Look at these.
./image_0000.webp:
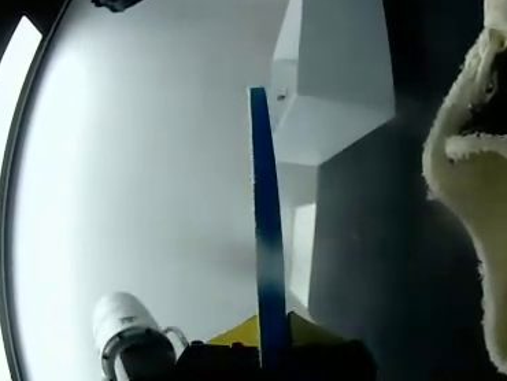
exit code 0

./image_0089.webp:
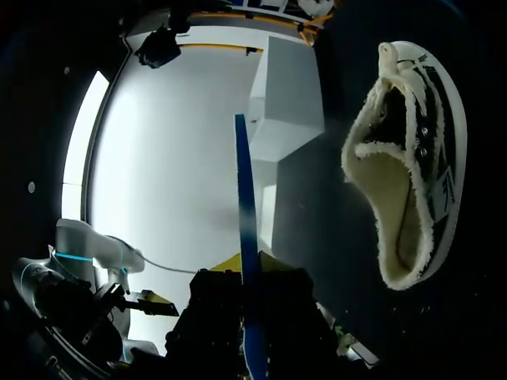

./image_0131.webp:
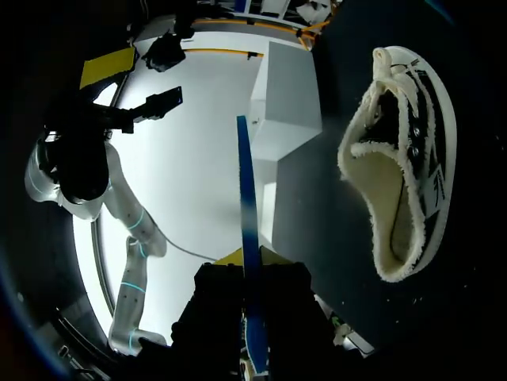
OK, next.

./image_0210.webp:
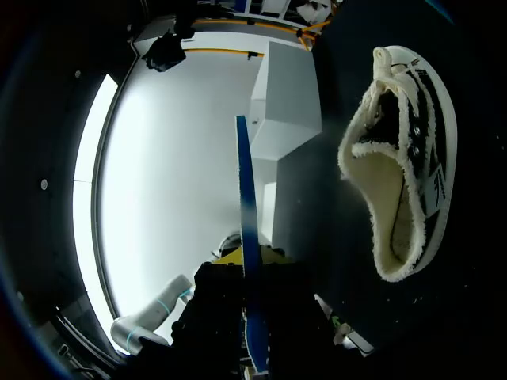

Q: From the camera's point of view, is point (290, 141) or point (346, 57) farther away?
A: Point (290, 141)
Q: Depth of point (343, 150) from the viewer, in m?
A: 0.14m
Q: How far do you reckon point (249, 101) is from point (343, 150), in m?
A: 1.68m
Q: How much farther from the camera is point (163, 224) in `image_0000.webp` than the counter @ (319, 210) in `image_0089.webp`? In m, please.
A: 1.16m
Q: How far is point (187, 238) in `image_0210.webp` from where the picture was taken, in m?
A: 1.45m
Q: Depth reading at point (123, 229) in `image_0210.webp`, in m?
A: 1.34m
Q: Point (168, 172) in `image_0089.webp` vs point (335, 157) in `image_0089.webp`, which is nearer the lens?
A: Point (335, 157) in `image_0089.webp`
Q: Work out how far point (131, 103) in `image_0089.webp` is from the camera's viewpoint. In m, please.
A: 1.40m
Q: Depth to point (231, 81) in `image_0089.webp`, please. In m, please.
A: 1.55m
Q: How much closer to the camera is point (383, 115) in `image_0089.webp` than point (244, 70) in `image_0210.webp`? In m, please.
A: 1.43m
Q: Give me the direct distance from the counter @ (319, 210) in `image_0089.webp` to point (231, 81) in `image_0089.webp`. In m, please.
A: 1.70m
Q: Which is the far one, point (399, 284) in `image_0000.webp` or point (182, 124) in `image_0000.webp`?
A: Point (182, 124) in `image_0000.webp`
